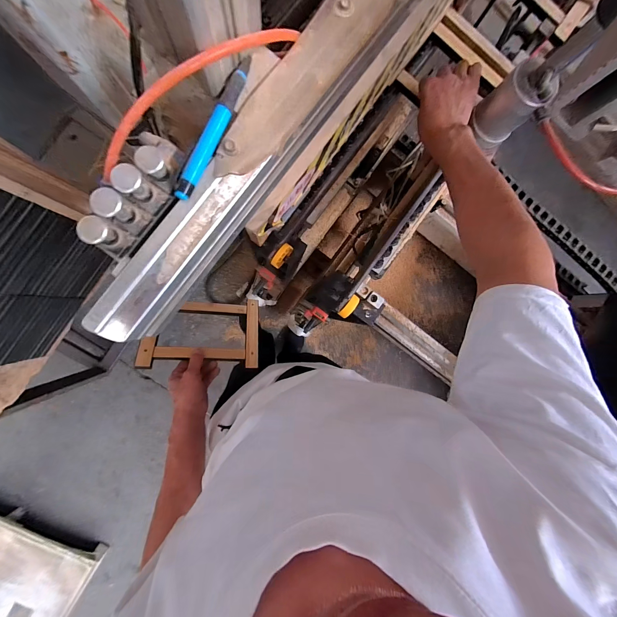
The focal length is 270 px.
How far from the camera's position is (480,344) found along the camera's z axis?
0.27 m

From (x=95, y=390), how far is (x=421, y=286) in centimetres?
194.3

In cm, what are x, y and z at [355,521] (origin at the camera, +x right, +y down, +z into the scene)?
(2.9, 13.2, 16.7)

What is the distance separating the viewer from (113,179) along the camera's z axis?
0.593ft

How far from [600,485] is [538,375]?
0.08 meters

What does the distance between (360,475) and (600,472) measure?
0.15 meters

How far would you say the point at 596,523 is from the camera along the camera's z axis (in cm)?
15.1

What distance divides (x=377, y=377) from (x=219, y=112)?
1.56 metres

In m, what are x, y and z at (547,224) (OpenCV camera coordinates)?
(1.151, -0.405, 1.301)

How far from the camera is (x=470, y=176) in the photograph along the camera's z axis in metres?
0.36

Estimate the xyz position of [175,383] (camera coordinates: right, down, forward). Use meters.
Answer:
(-0.256, 0.145, 0.520)

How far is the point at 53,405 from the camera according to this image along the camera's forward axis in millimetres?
1437

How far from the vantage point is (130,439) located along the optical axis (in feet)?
4.99

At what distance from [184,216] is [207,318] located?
4.388 feet

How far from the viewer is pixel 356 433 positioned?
247 millimetres

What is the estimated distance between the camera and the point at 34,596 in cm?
141.1

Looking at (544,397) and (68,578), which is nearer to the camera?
(544,397)

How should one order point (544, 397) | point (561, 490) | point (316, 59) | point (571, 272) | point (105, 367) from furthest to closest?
point (571, 272)
point (105, 367)
point (316, 59)
point (544, 397)
point (561, 490)

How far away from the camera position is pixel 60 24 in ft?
1.71

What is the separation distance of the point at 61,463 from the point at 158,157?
212.4cm

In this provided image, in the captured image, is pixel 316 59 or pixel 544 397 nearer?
pixel 544 397

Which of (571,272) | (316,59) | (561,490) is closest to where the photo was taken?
(561,490)

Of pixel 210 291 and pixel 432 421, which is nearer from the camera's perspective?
pixel 432 421
